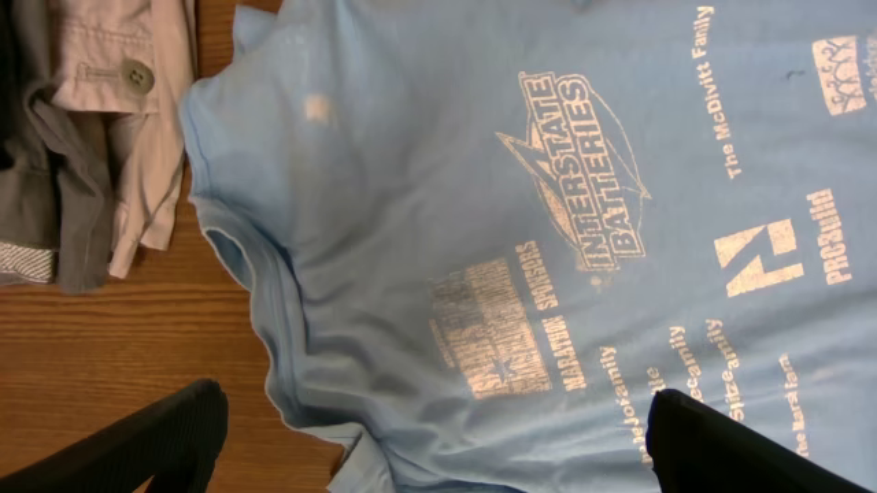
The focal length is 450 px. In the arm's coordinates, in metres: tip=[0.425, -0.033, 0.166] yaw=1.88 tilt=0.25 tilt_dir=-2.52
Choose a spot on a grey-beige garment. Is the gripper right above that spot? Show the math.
Grey-beige garment: pixel (84, 171)
Where the gripper would land: (461, 241)
Offset right in the picture ≈ -0.191 m
Offset up in the picture ≈ 0.040 m
Picture right, in the arm's axes = (cos(yaw), sin(yaw)) = (cos(1.88), sin(1.88)) = (-0.304, 0.953)
Picture up, in the arm's axes = (-sin(yaw), cos(yaw)) = (-0.953, -0.304)
Move = offset right × picture right + offset up × picture up = -0.191 × (-0.304, 0.953) + 0.040 × (-0.953, -0.304) = (0.020, -0.194) m
New position = tip + move = (0.425, -0.033) + (0.020, -0.194) = (0.445, -0.227) m
Distance to move = √(0.020² + (-0.194)²) = 0.195 m
Lined up (within 0.02 m)? 0.195 ≥ 0.02, so no
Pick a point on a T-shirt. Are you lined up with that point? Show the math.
T-shirt: pixel (535, 197)
Where the gripper would land: (461, 241)
Offset right in the picture ≈ 0.042 m
Offset up in the picture ≈ 0.026 m
Picture right, in the arm's axes = (cos(yaw), sin(yaw)) = (cos(1.88), sin(1.88)) = (-0.304, 0.953)
Picture up, in the arm's axes = (-sin(yaw), cos(yaw)) = (-0.953, -0.304)
Move = offset right × picture right + offset up × picture up = 0.042 × (-0.304, 0.953) + 0.026 × (-0.953, -0.304) = (-0.038, 0.032) m
New position = tip + move = (0.425, -0.033) + (-0.038, 0.032) = (0.387, -0.001) m
Distance to move = √((-0.038)² + 0.032²) = 0.050 m
Lined up (within 0.02 m)? 0.050 ≥ 0.02, so no
